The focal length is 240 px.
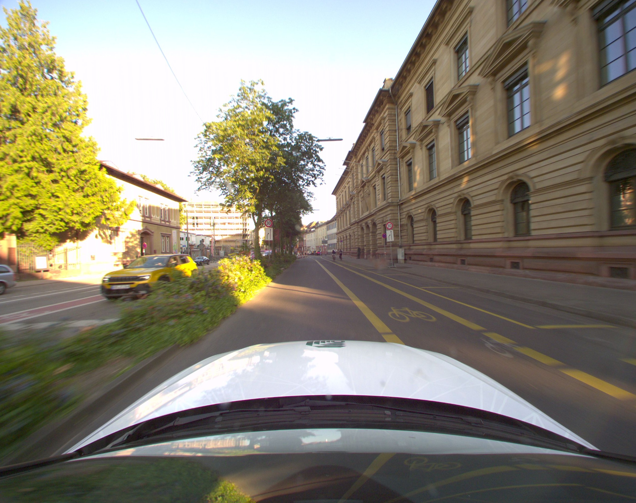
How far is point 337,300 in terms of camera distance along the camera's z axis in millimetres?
7314

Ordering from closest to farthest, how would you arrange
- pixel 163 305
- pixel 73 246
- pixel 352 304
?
pixel 163 305, pixel 352 304, pixel 73 246

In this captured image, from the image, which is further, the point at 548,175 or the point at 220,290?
the point at 548,175

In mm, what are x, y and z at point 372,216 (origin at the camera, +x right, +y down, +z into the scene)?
(6193, -4057, 29685)

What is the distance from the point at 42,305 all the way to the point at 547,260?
18.2 m

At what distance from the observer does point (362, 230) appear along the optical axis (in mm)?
35594

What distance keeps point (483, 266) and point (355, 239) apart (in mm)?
26978

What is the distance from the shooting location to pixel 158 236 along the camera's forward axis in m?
32.2

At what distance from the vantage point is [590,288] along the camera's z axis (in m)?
7.31

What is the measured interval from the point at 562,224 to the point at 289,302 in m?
10.3

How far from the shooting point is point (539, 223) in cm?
964

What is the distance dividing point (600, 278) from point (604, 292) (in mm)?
1343

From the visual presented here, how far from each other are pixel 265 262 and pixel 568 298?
12825 millimetres

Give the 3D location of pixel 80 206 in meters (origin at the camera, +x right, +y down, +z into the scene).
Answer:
(-18.19, -3.25, 17.92)

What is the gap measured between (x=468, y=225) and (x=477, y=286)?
7155mm

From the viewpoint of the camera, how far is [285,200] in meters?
20.2

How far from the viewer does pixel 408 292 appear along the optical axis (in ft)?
27.8

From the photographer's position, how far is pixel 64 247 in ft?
69.8

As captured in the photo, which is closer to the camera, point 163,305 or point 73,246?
point 163,305

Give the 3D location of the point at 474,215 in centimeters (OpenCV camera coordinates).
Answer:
(848, -190, 1329)

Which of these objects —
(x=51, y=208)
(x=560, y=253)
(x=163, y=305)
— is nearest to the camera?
(x=163, y=305)

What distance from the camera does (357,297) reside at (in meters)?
7.60

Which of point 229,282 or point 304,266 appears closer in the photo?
point 229,282
